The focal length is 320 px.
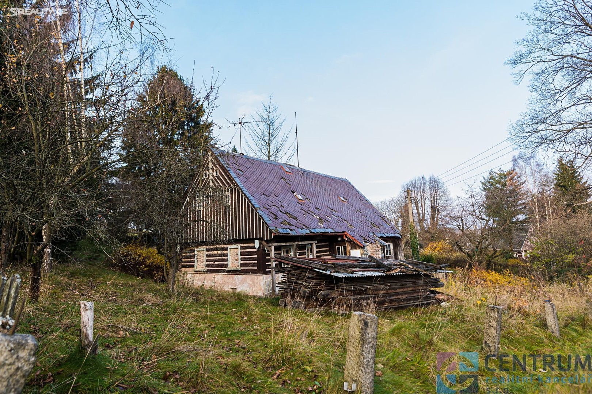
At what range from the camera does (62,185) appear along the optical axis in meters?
6.35

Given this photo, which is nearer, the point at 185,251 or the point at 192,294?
the point at 192,294

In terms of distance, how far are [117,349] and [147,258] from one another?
45.5 feet

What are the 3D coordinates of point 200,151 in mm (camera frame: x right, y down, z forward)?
(-2950, -1393, 9977)

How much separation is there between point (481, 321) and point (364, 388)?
5.69m

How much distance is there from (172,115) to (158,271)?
11557 mm

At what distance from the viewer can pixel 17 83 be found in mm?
6602

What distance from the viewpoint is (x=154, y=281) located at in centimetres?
1636

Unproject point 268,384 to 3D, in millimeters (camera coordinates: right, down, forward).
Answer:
(-384, 2618, 4500)

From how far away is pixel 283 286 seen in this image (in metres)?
11.1

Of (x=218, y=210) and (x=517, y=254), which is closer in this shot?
(x=218, y=210)

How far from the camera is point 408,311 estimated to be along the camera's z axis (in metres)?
10.1

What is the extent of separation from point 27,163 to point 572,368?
37.1 ft

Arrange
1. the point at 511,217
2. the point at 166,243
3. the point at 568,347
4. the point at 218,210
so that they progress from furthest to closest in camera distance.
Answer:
the point at 511,217 → the point at 218,210 → the point at 166,243 → the point at 568,347

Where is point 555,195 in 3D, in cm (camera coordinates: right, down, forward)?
(1122, -6, 1398)

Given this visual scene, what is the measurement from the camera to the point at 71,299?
8.50m

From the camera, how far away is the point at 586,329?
766 centimetres

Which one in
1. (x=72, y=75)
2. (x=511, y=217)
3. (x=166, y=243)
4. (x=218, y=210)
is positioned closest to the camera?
(x=72, y=75)

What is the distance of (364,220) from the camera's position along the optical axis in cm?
2094

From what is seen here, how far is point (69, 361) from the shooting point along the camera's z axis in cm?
401

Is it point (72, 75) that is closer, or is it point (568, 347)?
point (568, 347)

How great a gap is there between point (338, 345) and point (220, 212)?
10.6m

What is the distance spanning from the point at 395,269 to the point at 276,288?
16.4ft
